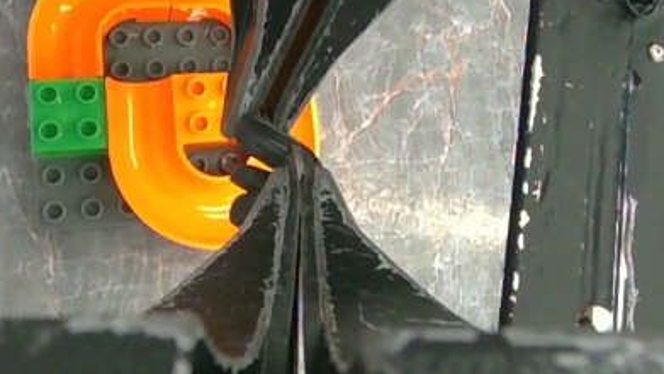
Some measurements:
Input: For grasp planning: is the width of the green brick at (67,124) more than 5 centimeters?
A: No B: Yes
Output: A
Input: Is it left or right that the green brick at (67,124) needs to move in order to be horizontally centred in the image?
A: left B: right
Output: B
